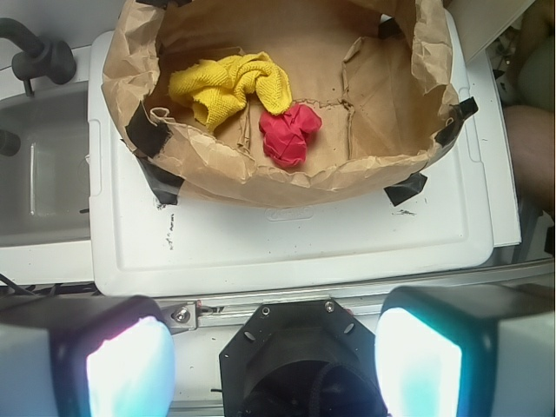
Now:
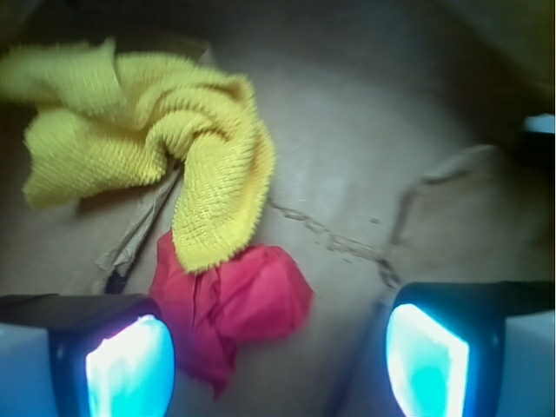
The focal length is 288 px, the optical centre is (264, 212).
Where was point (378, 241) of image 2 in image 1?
[338, 96]
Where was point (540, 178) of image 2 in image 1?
[393, 40]
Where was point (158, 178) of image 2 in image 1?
[244, 105]
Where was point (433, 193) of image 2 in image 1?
[350, 66]
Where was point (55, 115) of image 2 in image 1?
[205, 91]
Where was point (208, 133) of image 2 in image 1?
[260, 76]
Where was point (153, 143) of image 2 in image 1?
[241, 89]
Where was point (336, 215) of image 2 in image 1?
[317, 92]
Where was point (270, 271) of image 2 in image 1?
[303, 107]
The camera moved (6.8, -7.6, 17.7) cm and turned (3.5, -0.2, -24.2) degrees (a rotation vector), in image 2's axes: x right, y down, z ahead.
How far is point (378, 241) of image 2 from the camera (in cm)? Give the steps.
In image 1: (338, 96)
Lens distortion: small
Corrected for the turn = (338, 96) rotated by (-3.5, 0.2, 24.2) degrees = (374, 155)
Shift in y = 155 - 241 = -86 px
Pixels from centre = 155 - 212 = -57 px
Depth = (focal length · move down - pixels from centre · move ahead) / shift = (288 · (-7.6) - (-57) · 17.7) / (-86) = (-2188.8 - (-1008.9)) / (-86) = -1179.9 / (-86) = 13.7 cm
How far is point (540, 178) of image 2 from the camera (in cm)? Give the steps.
In image 1: (393, 40)
Lens distortion: too large to triangulate
Estimated depth ≈ 11.9 cm
